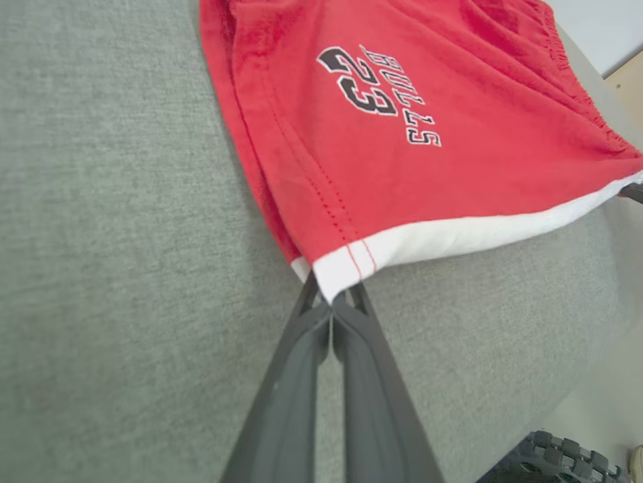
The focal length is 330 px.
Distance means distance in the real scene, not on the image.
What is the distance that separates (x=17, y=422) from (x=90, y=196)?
0.059 metres

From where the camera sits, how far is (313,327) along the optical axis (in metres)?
0.074

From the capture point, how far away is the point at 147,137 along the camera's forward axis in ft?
0.347

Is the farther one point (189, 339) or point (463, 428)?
point (463, 428)

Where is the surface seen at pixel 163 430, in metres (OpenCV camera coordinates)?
(-0.043, 0.051, 0.089)

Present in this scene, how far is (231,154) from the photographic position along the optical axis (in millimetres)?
117

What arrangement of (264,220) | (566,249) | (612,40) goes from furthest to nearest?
(612,40), (566,249), (264,220)

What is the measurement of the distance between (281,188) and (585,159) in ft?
0.748

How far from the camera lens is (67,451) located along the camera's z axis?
0.079m

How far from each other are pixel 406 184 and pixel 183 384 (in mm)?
102

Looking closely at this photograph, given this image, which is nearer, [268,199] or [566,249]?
[268,199]

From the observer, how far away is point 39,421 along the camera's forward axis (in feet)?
0.254

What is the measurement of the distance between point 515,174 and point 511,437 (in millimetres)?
135

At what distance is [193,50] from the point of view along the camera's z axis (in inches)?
4.91

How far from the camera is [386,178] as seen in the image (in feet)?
0.408

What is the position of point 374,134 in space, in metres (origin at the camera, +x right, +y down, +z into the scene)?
(0.021, -0.043, 0.131)

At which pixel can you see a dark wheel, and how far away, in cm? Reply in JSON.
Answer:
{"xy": [556, 460], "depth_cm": 39.4}

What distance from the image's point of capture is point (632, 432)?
65.4 cm

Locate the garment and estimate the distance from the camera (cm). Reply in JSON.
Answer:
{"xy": [421, 133], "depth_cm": 15.0}
